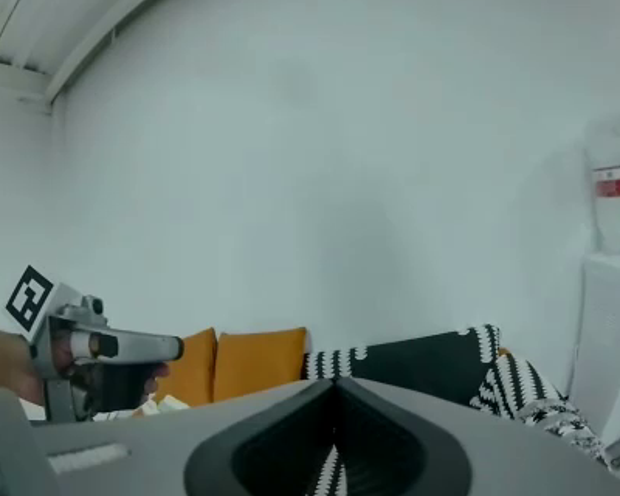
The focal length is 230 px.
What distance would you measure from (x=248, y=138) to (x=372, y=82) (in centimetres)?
55.9

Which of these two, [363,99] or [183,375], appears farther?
[183,375]

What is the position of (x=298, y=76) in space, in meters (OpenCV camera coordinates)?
(-0.062, -0.723, 0.883)

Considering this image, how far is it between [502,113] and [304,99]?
31.48 inches

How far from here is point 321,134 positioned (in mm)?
888

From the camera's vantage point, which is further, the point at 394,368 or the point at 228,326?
the point at 228,326

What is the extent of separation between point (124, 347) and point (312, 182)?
841mm

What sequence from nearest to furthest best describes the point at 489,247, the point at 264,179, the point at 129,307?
the point at 489,247, the point at 264,179, the point at 129,307

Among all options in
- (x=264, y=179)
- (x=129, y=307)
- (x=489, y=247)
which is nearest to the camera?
(x=489, y=247)

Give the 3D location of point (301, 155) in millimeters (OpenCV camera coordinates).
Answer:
(-38, -372, 921)

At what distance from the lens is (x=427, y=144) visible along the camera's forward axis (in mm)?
786

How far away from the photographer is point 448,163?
771mm

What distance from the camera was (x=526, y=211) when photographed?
70.0 cm

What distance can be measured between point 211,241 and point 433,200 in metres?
0.976

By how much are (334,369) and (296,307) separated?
0.315 metres

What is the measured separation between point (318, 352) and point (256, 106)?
1121 millimetres

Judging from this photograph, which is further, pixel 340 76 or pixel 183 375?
pixel 183 375

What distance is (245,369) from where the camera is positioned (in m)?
0.945

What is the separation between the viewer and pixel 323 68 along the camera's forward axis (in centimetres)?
85.1

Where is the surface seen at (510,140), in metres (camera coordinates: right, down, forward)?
(0.766, -0.442, 0.686)

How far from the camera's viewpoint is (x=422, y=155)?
31.33 inches

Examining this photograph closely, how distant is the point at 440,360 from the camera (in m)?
0.801

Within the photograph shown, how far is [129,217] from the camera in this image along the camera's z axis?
1231 mm
